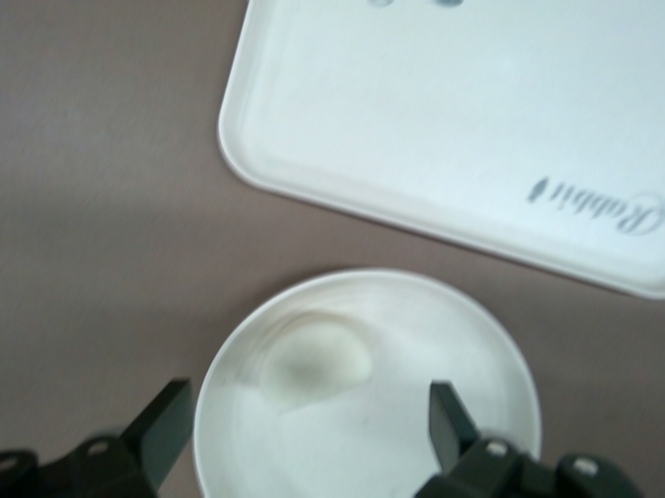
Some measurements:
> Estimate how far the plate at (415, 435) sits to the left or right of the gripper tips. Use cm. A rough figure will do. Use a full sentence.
For the fingers to line up with the plate at (415, 435), the hand should shift 6 cm to the right.
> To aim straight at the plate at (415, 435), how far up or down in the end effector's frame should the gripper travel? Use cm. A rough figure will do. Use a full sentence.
In the gripper's frame, the plate at (415, 435) sits relative to its pointing line, up or down, at 6 cm down.
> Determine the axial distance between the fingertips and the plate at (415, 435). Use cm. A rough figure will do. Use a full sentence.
For the fingertips to be even with the plate at (415, 435), the arm must advance 8 cm.
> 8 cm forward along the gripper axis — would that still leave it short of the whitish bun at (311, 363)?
No.
